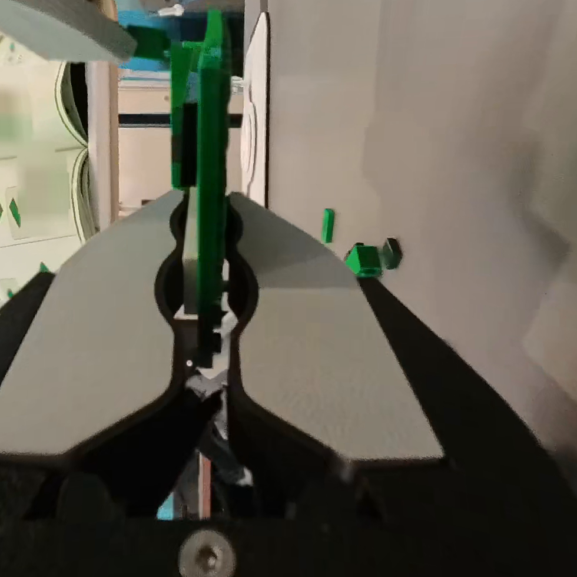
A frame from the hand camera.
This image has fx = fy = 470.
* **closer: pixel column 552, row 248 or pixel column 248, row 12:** Pixel column 552, row 248
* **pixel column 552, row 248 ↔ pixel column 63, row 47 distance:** 11.4 centimetres
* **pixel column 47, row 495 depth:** 6.0 centimetres
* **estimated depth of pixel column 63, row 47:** 9.8 centimetres
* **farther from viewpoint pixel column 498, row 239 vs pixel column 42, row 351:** Pixel column 498, row 239
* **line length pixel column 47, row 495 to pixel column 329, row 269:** 6.4 centimetres
